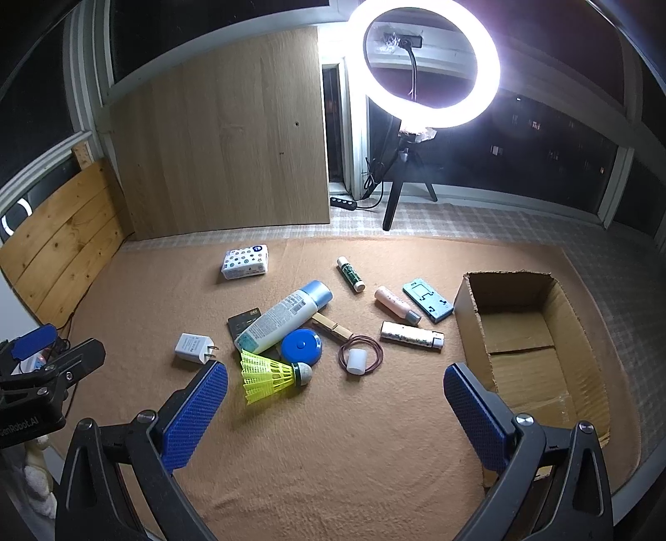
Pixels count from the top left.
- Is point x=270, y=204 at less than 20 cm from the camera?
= No
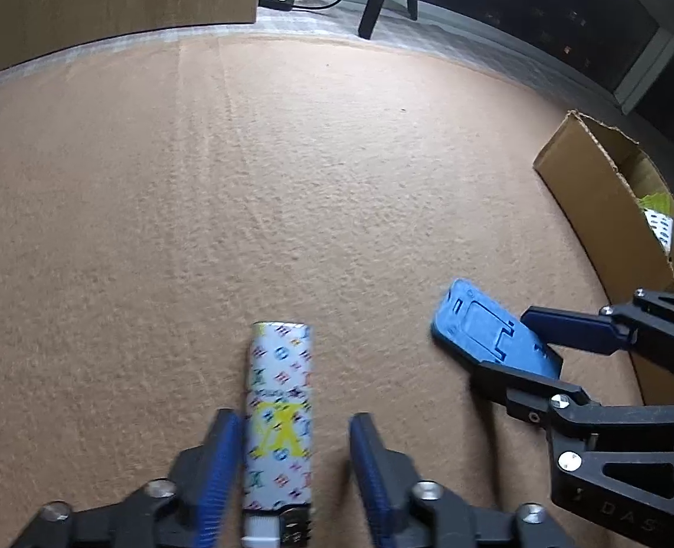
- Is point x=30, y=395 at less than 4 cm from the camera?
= No
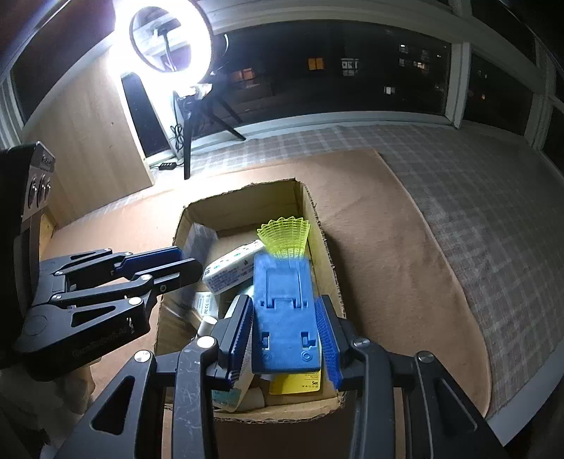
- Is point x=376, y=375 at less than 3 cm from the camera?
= No
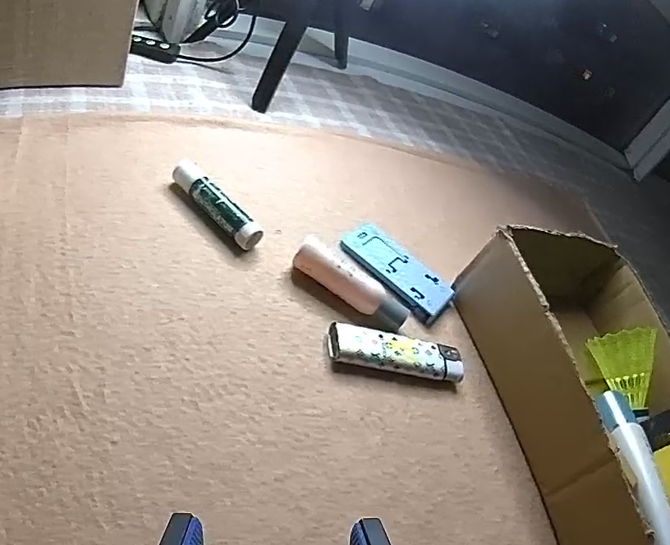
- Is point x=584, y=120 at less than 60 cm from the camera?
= No
